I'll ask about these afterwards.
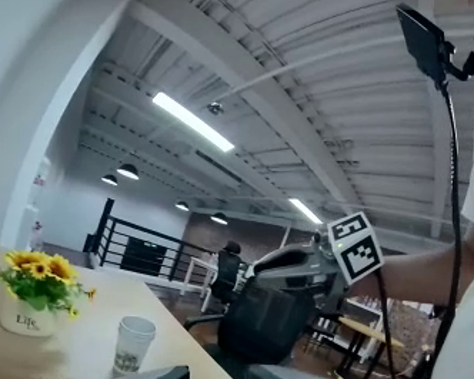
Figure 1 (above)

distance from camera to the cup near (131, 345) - 0.3 metres
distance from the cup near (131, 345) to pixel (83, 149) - 4.4 metres
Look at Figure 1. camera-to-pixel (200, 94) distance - 2.7 metres
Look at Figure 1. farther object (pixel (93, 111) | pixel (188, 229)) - pixel (188, 229)
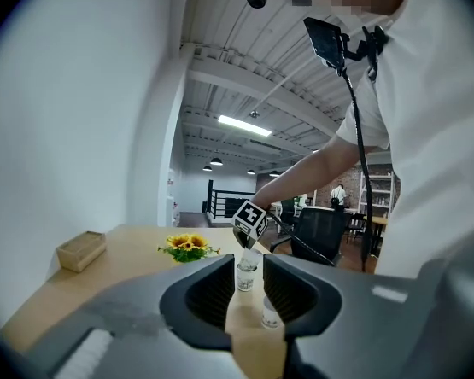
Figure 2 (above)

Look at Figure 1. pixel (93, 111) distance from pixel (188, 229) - 2.9 metres
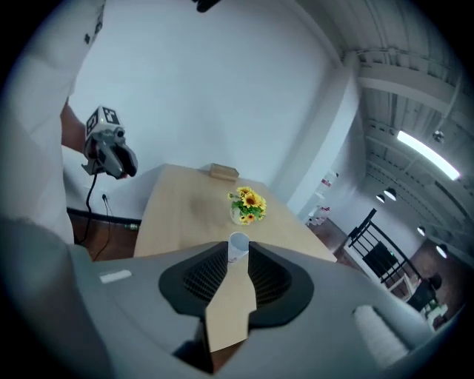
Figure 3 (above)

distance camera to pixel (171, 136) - 0.7 metres
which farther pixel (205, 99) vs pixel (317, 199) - pixel (317, 199)
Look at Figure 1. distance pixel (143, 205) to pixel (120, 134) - 1.4 metres
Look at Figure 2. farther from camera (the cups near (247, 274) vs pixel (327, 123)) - pixel (327, 123)
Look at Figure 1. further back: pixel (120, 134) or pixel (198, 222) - pixel (198, 222)
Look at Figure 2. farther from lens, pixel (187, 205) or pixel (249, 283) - pixel (187, 205)
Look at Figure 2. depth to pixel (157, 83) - 1.0 metres
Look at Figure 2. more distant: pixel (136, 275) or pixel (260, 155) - pixel (260, 155)
